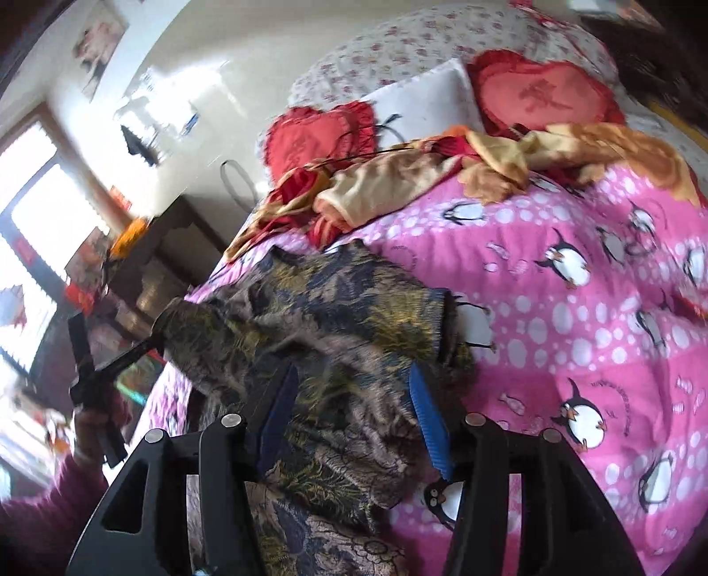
The garment at [336, 337] sits 258 millimeters from the camera.
The spot at pixel [202, 151] appears at a camera distance of 1251 millimeters.
Straight-line distance, the garment at [336, 337] to the spot at pixel [201, 365]: 219 millimeters.
